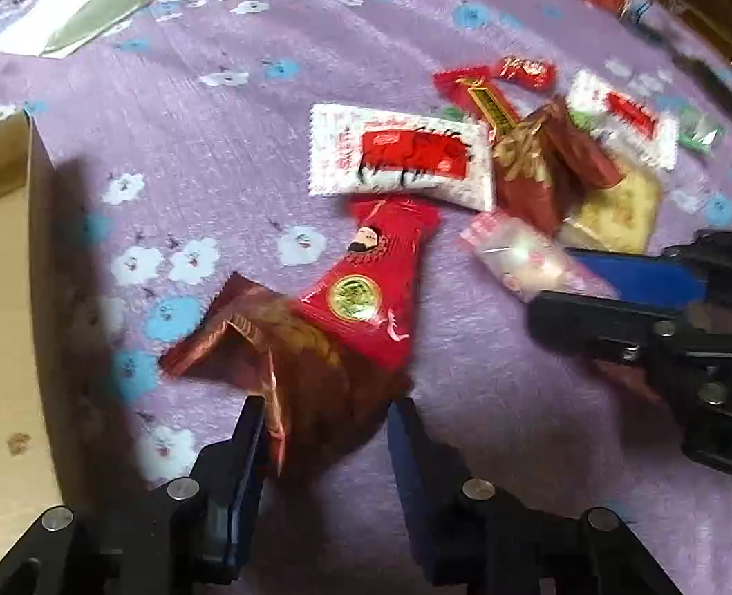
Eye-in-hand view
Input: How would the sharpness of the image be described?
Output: Somewhat soft and blurry
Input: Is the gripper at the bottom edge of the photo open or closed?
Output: The gripper is open.
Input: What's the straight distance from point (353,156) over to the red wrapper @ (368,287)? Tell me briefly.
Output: approx 0.050 meters
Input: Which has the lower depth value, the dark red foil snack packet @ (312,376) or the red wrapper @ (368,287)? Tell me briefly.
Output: The dark red foil snack packet is closer to the camera.
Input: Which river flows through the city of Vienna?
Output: The Danube
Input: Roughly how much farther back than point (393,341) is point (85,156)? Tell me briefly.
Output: Roughly 0.042 meters.
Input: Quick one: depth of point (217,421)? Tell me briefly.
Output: I'd say 0.123 meters.
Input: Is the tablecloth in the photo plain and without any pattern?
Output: No, the tablecloth has a floral pattern.
